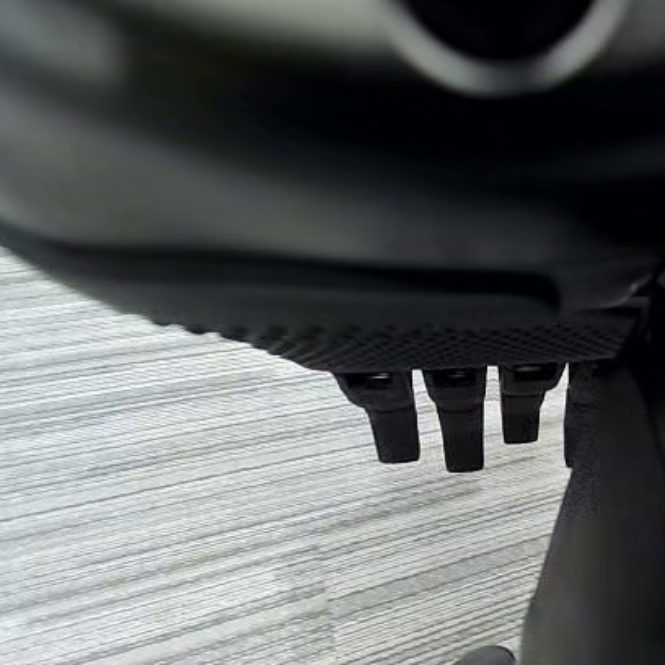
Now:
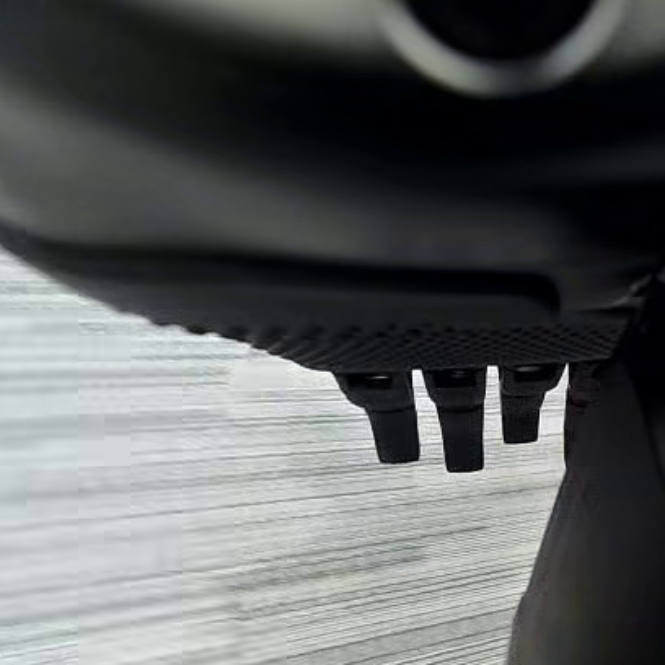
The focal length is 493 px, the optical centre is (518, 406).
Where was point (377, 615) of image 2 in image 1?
[443, 545]
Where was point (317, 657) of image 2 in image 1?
[394, 586]
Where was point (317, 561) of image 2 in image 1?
[379, 502]
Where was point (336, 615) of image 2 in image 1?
[406, 548]
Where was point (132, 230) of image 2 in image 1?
on the gripper
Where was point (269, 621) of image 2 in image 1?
[347, 559]
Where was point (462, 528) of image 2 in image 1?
[511, 458]
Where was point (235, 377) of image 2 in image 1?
hidden
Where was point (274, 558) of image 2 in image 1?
[341, 502]
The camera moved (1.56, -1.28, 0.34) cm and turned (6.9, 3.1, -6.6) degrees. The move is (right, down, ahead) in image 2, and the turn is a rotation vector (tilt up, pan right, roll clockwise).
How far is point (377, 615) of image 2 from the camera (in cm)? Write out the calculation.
Match in image 1: (443, 545)
Lens distortion: small
Corrected for the turn = (443, 545) rotated by (-6.9, -3.1, 6.6) degrees = (392, 602)
Parallax in x = 392 - 377 = 15 px
Pixels from centre = 392 - 518 = -126 px
Depth = (focal length * move right - pixels from centre * move ahead) / parallax = (493 * 1.56 - (-126) * 0.34) / 15 = (769.08 - (-42.84)) / 15 = 811.92 / 15 = 54.1 cm
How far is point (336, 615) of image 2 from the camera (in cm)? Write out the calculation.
Match in image 1: (406, 548)
Lens distortion: small
Corrected for the turn = (406, 548) rotated by (-6.9, -3.1, 6.6) degrees = (352, 601)
Parallax in x = 352 - 336 = 16 px
Pixels from centre = 352 - 518 = -166 px
Depth = (focal length * move right - pixels from centre * move ahead) / parallax = (493 * 1.56 - (-166) * 0.34) / 16 = (769.08 - (-56.44)) / 16 = 825.52 / 16 = 51.6 cm
